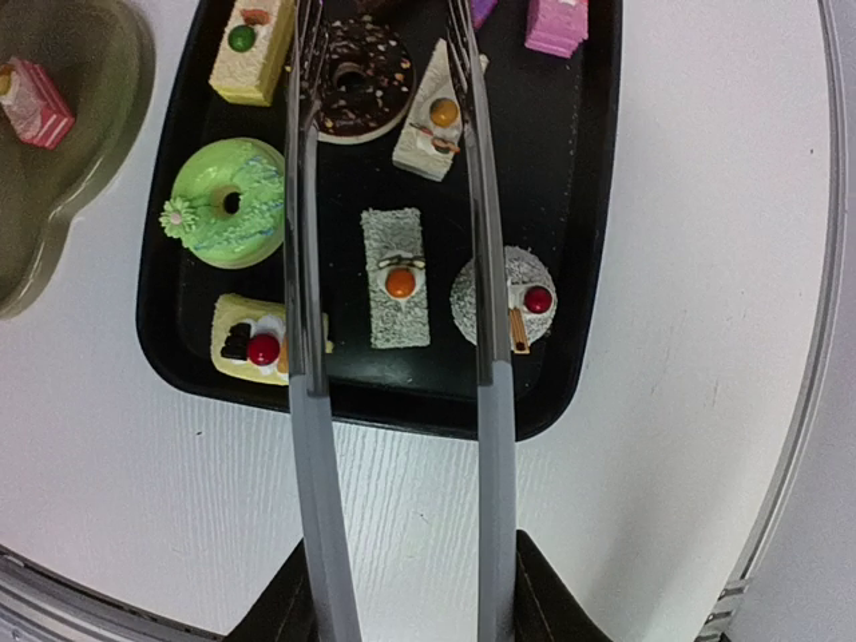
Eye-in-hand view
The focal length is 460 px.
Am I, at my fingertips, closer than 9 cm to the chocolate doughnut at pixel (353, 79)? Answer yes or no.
No.

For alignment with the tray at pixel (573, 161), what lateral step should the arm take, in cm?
right: 9.1

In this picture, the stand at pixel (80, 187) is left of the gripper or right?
left

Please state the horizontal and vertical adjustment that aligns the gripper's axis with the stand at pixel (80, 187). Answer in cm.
left: 20.3 / up: 6.3

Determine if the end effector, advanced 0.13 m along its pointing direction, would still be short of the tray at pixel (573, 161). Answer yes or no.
Yes.

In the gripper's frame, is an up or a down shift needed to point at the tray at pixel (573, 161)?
up

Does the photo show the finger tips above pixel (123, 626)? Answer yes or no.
Yes.

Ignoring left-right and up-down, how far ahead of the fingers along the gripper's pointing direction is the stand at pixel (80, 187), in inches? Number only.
6.9

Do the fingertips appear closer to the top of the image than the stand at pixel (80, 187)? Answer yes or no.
No.

